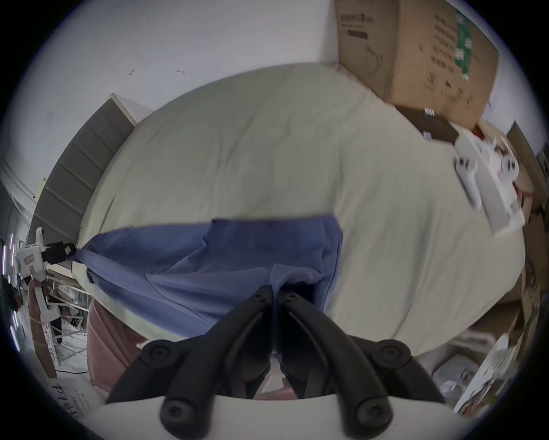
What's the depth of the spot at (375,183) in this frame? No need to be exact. Its depth is about 0.22m.
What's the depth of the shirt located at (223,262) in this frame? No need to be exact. Its depth is about 0.18m.
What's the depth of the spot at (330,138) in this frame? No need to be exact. Its depth is about 0.28m.
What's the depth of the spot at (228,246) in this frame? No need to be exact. Its depth is about 0.20m.
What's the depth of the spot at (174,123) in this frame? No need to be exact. Its depth is about 0.49m.
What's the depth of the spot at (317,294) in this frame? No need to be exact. Its depth is about 0.15m.
